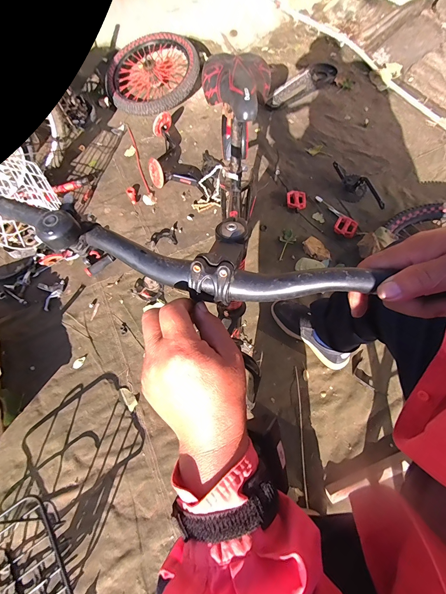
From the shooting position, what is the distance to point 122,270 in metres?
0.967

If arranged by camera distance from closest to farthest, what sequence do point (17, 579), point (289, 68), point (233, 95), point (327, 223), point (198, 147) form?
point (233, 95) → point (17, 579) → point (327, 223) → point (198, 147) → point (289, 68)

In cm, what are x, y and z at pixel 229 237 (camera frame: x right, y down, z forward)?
(0.7, -6.4, 29.4)

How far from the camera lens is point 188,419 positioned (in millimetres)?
216

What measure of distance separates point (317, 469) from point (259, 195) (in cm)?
96.2

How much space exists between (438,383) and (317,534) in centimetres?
26.5

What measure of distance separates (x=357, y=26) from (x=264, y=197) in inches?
56.17

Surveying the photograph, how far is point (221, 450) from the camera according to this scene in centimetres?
20.5

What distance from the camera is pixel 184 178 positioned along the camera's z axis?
1.115m

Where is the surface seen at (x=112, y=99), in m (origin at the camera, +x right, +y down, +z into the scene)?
(-0.545, -0.976, 1.358)

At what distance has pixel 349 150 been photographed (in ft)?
3.964

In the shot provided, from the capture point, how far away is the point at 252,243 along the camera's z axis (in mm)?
1008

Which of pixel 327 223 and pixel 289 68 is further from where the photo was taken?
pixel 289 68

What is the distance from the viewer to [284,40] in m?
1.624

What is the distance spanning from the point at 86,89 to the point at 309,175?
124.9 centimetres

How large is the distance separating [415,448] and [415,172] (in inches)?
49.57

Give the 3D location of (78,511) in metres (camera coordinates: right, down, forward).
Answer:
(-0.358, 0.531, 0.659)

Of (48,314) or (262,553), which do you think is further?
(48,314)

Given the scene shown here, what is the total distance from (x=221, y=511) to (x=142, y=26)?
2325 mm

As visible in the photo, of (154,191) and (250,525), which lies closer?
(250,525)

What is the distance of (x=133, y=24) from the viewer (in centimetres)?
163.3

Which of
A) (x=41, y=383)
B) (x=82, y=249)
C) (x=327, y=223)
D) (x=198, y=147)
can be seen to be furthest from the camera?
(x=198, y=147)

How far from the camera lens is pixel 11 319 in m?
0.869
